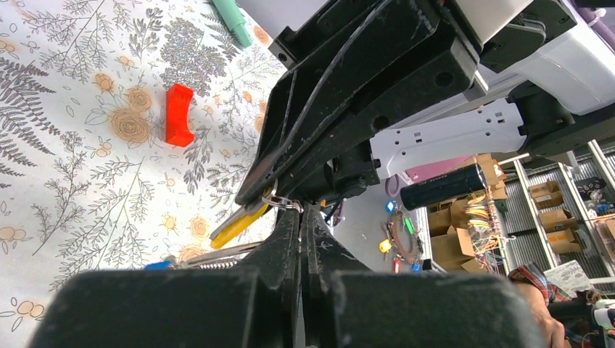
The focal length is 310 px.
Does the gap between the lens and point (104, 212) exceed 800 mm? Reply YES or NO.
NO
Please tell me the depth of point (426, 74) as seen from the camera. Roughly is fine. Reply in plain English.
Approximately 131 mm.
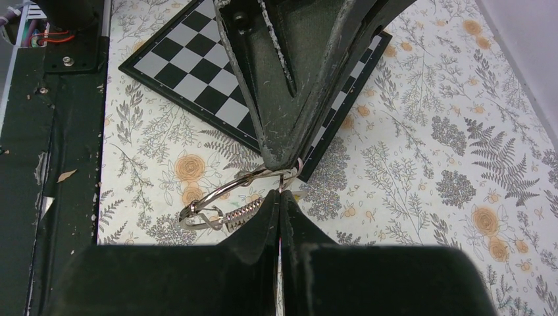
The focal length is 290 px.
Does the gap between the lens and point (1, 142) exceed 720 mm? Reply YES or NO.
NO
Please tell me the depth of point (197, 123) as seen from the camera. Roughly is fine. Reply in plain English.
Approximately 413 mm.
